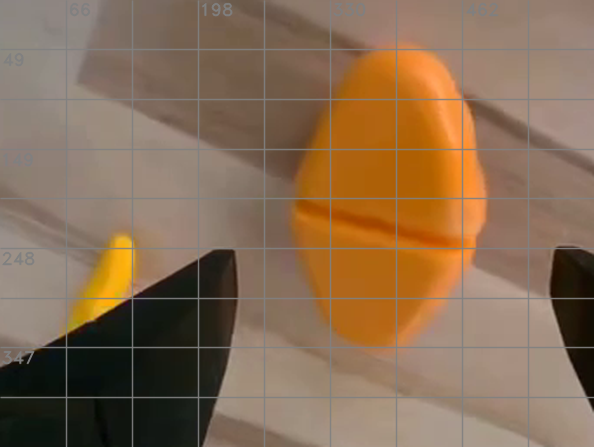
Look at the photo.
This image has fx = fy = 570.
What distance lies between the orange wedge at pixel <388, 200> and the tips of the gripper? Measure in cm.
2 cm
